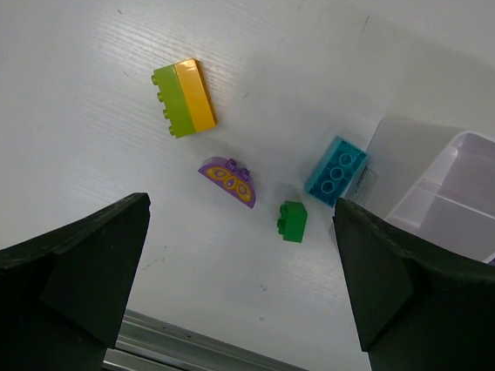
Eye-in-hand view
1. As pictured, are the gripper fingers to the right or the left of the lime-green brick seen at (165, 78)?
Right
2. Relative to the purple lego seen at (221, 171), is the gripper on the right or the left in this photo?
Right
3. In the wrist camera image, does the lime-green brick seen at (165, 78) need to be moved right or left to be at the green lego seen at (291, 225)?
Right
